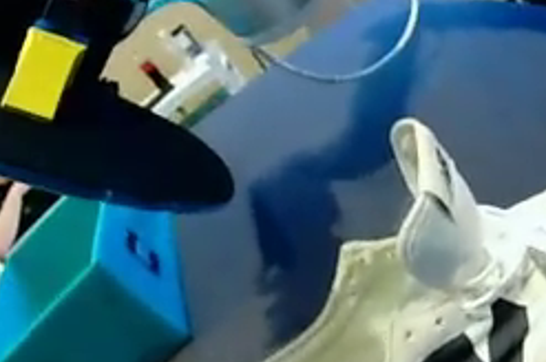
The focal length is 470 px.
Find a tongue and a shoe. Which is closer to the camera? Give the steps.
Tongue: at (441, 237), depth ≈ 19.7 cm
Shoe: at (469, 318), depth ≈ 23.0 cm
Depths: 19.7 < 23.0
Closer: tongue
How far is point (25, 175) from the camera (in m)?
0.108
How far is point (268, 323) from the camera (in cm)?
43.7
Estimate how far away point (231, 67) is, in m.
1.986
